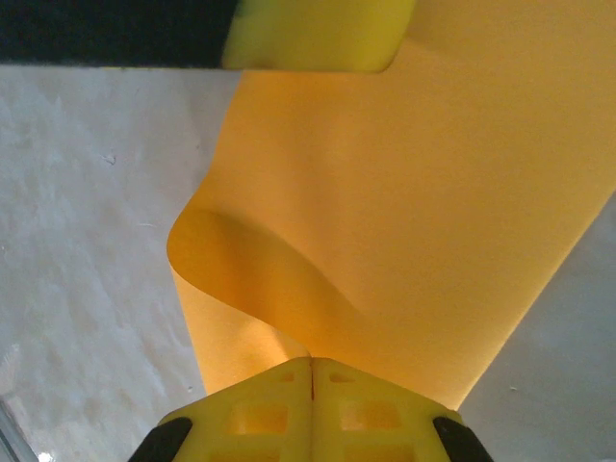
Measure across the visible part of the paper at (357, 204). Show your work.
Physical size ~ 11.0 cm
Opposite edges: (188, 204), (603, 204)
Apparent size = 603 - 188 = 415 px
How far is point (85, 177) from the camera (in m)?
0.161
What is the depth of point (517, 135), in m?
0.080
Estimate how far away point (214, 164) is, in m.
0.122
